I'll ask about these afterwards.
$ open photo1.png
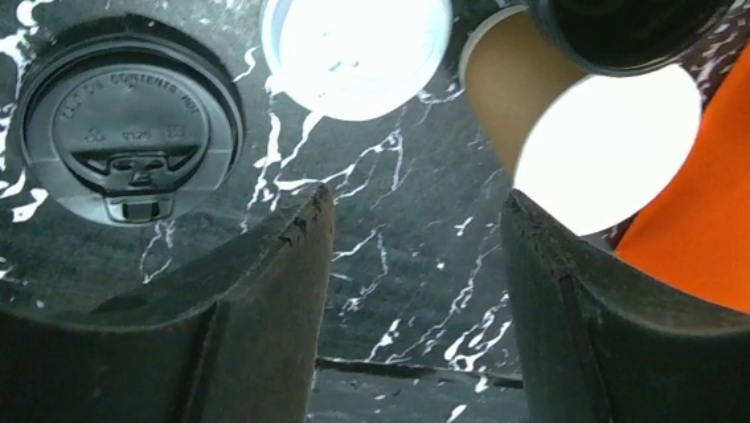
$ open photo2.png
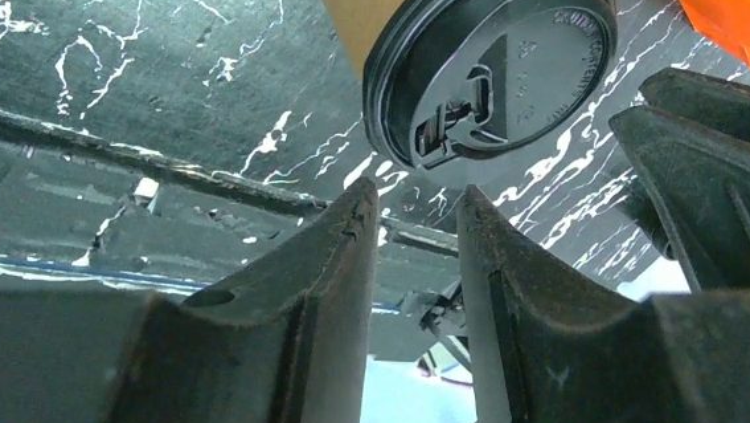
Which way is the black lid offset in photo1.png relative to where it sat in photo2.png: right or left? left
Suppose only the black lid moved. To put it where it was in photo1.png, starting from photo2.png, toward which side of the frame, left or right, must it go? left
